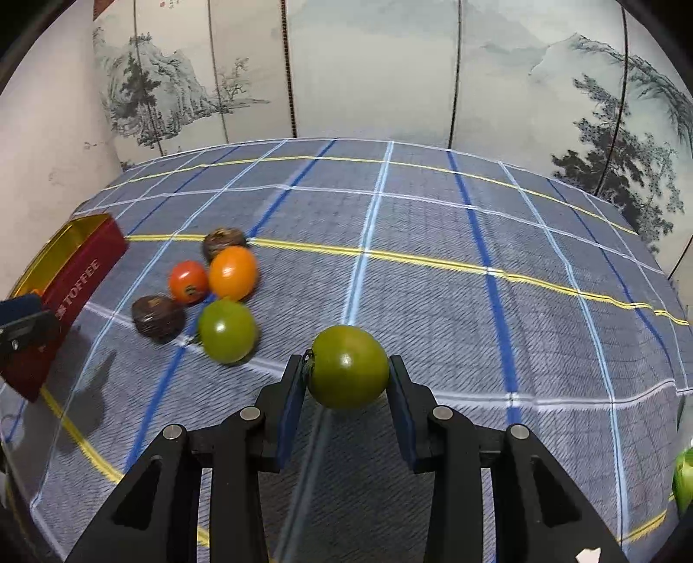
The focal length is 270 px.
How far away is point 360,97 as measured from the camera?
0.626m

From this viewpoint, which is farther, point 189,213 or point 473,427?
point 189,213

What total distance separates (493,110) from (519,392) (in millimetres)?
757

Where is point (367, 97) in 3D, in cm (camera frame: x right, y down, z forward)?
(6.9, -57.5, 62.1)

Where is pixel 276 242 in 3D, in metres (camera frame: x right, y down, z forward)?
(-0.059, -0.045, 0.224)

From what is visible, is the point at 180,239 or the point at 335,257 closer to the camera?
the point at 335,257

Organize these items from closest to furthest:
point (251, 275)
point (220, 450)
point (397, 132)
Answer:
point (220, 450)
point (251, 275)
point (397, 132)

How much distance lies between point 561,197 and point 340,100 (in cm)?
65.2

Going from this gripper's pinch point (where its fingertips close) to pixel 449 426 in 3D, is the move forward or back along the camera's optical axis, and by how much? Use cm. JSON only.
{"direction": "back", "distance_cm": 6.2}

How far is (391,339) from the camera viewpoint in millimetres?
158

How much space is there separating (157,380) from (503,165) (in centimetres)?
56.2

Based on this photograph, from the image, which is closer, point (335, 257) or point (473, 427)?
point (473, 427)

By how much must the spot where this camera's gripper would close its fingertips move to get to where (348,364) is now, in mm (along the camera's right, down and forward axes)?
(1, -10, -31)

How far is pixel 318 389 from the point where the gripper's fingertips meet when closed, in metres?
0.029

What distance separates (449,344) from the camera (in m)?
0.152

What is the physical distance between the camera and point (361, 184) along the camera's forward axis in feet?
0.975

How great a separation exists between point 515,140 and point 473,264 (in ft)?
2.154

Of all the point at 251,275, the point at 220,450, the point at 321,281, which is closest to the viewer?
the point at 220,450

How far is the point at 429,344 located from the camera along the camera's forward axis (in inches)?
6.05

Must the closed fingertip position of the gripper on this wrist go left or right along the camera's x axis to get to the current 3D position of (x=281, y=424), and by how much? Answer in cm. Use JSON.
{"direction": "left", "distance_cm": 2.0}

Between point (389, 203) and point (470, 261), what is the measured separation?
0.110m

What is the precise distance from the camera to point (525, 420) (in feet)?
0.370

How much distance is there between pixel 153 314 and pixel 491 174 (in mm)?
455

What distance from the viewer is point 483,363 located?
0.142 m

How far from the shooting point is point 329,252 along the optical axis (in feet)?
0.698

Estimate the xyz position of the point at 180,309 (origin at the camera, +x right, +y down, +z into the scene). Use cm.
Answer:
(-11.5, 1.1, 16.3)

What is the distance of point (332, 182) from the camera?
303 mm
